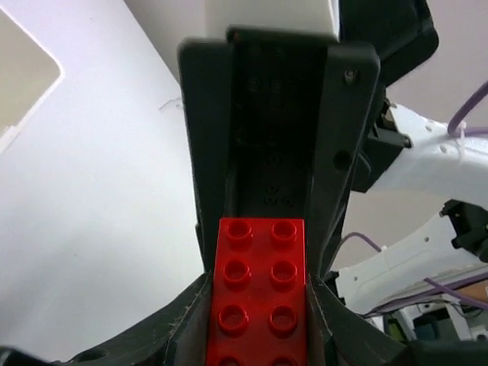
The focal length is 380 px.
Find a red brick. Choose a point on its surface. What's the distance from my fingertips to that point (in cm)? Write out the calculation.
Where the fingertips would meet: pixel (260, 283), depth ≈ 14.9 cm
Red brick: pixel (257, 323), depth ≈ 12.2 cm
Ahead = object depth - fingertip depth = 12.2 - 14.9 = -2.7 cm
Right of the fingertips ≈ 0.0 cm
Down from the fingertips ≈ 1.0 cm
Straight-line distance = √(ahead² + right² + down²) = √((-2.7)² + 0.0² + 1.0²) = 2.9 cm
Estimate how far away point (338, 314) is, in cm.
10.0
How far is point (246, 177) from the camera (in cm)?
19.4
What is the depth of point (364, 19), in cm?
21.3
